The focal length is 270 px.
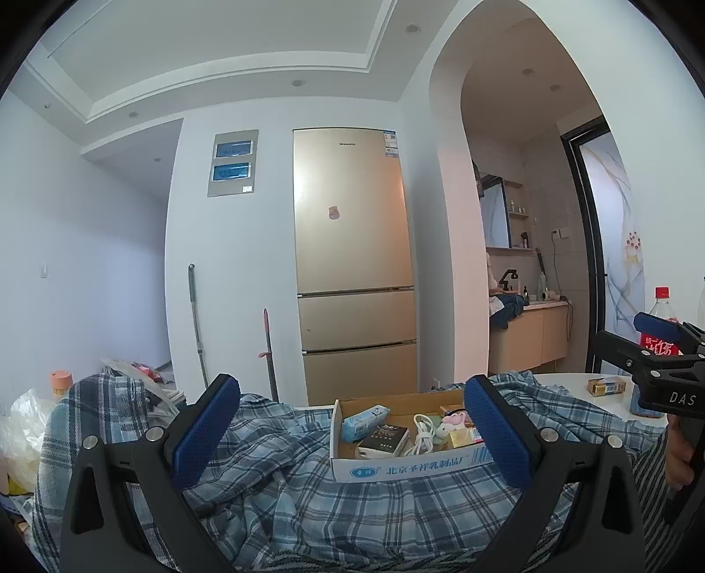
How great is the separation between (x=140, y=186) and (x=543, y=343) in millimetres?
4330

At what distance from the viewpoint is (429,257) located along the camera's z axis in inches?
62.52

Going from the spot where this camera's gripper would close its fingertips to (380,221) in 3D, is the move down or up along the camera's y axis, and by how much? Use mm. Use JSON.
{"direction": "up", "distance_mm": 382}

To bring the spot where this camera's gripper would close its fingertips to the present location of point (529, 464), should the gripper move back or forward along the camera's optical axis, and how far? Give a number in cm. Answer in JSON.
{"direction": "back", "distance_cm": 7.4}

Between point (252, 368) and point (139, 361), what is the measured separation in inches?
82.52

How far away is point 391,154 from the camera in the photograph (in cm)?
120.1

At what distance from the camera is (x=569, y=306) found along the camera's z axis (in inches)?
57.76

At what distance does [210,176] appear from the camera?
1526 millimetres

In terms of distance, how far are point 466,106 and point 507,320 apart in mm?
1582

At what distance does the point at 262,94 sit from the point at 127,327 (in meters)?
2.755

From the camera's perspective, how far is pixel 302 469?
298 mm

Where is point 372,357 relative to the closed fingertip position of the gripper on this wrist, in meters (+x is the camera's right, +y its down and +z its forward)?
(0.088, 0.233, 1.056)

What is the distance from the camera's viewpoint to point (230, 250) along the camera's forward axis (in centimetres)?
156.5

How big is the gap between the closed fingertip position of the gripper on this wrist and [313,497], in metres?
0.226

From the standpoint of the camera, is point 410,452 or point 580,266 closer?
point 410,452

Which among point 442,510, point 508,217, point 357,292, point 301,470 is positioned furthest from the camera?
point 508,217

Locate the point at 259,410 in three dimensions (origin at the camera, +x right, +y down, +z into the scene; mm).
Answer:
(-171, 209, 450)

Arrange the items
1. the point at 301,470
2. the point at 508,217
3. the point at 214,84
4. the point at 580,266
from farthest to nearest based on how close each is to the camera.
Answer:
1. the point at 508,217
2. the point at 580,266
3. the point at 214,84
4. the point at 301,470

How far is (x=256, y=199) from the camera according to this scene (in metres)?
1.587

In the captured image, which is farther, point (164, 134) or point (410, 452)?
point (164, 134)

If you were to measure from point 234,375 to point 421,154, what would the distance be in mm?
1860

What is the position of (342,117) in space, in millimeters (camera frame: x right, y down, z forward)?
(-75, -1325, 1684)

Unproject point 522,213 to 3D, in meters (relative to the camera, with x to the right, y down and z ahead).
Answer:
(1.438, -0.712, 1.880)

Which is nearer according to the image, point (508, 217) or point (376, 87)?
point (376, 87)

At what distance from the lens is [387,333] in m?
1.203

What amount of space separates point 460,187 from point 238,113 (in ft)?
5.424

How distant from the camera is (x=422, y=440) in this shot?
1.060 ft
